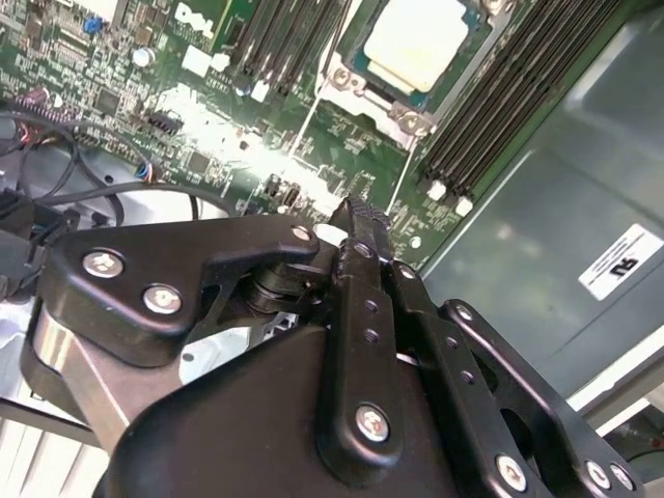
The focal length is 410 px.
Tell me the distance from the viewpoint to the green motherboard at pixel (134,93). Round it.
That's 9 in.
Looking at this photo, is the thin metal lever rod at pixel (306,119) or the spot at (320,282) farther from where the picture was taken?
It would be the thin metal lever rod at pixel (306,119).
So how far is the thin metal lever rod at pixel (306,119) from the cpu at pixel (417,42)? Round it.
My estimate is 3 in.
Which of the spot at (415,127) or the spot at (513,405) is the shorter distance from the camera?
Closer: the spot at (513,405)
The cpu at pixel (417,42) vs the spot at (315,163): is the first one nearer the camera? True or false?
true
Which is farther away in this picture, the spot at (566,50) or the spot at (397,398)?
It would be the spot at (566,50).
